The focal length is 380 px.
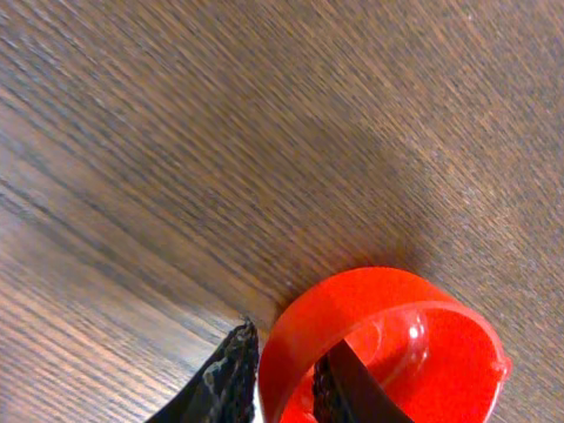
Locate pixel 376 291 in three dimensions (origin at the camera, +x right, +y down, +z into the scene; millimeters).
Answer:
(24, 21, 97)

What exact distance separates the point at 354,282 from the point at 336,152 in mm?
36

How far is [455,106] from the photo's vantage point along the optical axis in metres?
0.11

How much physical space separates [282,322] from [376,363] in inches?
1.33

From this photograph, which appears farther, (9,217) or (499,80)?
(499,80)

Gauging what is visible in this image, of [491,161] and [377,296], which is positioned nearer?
[377,296]

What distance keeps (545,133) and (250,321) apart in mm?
110

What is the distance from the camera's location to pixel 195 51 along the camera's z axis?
9.7 centimetres

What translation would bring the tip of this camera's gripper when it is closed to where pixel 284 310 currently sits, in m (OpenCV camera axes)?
(-0.001, -0.006, 0.013)

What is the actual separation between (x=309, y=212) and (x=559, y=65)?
9.3 centimetres

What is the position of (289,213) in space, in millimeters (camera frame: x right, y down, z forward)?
(2, 0, 107)

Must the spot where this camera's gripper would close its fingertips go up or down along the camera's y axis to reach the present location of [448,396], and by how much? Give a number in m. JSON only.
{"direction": "down", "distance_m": 0.020}

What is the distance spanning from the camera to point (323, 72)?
0.340ft

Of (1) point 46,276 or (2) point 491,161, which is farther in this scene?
(2) point 491,161

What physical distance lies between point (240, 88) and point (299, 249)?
47mm

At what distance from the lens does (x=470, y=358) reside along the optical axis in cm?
10.6

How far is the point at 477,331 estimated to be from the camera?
10.4 centimetres

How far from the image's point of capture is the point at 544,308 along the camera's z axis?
0.13 metres

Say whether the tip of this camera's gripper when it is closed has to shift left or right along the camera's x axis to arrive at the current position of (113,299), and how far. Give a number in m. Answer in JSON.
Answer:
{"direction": "left", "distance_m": 0.046}

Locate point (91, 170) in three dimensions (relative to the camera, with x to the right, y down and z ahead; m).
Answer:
(-0.047, -0.010, 0.096)

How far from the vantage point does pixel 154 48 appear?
95 mm

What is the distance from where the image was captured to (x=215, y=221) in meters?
0.10

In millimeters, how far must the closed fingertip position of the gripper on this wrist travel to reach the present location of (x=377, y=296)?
26

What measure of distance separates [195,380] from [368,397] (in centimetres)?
3.0

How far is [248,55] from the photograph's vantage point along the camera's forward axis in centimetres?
9.9
